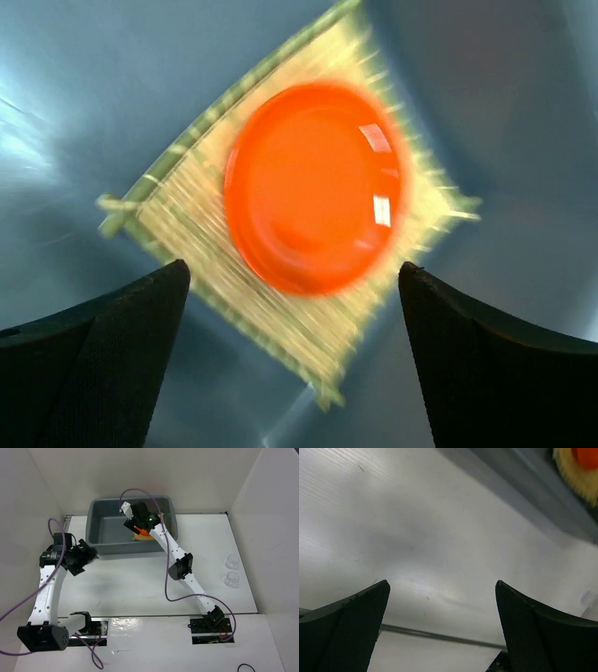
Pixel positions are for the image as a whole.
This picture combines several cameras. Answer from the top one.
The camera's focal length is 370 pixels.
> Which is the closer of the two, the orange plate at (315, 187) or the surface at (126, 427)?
The surface at (126, 427)
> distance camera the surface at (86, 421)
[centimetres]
8.2 centimetres
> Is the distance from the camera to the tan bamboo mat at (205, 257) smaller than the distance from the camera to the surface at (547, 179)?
Yes
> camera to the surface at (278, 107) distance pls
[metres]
0.242 metres
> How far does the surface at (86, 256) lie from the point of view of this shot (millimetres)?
211 millimetres
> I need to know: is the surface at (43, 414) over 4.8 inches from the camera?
No
